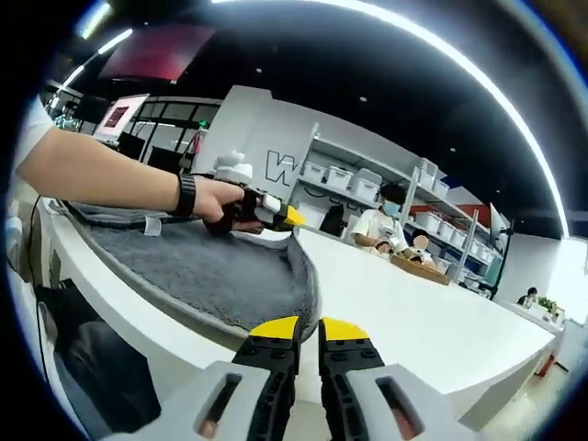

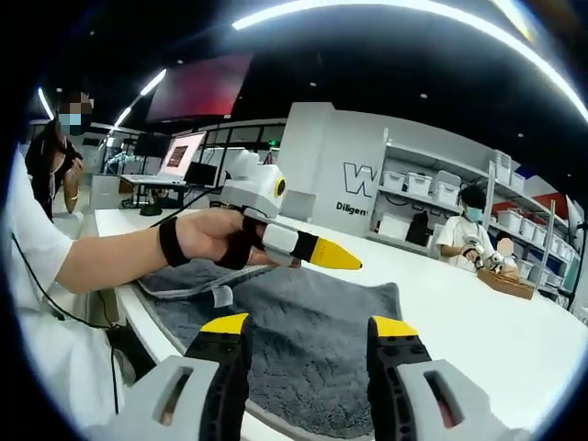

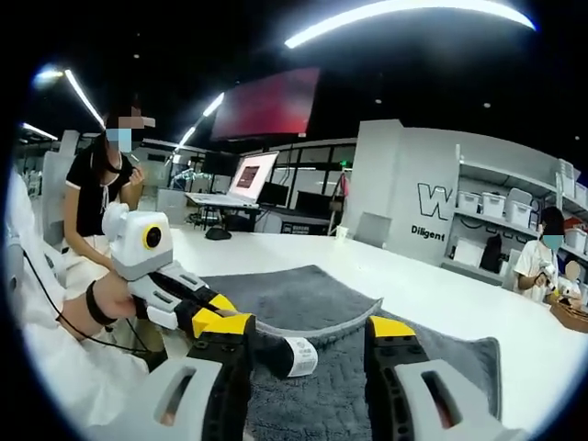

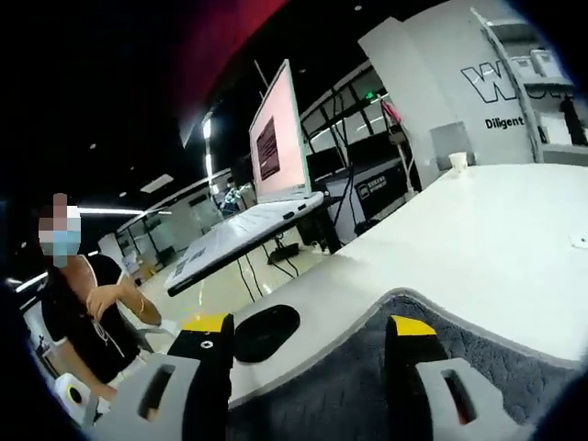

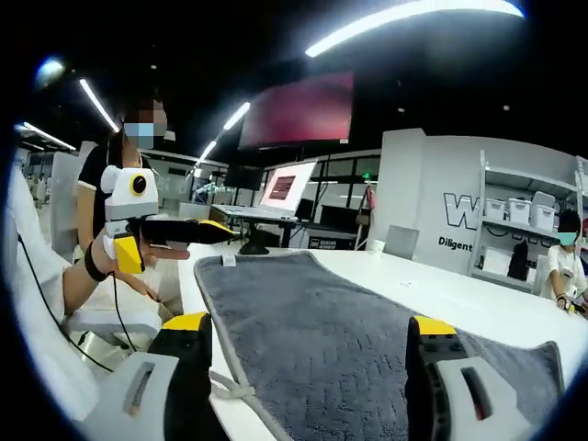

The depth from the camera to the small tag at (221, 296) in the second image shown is 0.22 m.
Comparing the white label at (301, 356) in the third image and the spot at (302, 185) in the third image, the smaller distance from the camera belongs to the white label at (301, 356) in the third image.
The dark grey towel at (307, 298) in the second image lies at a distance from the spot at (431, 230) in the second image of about 2.58 m.
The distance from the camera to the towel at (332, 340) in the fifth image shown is 0.21 m.
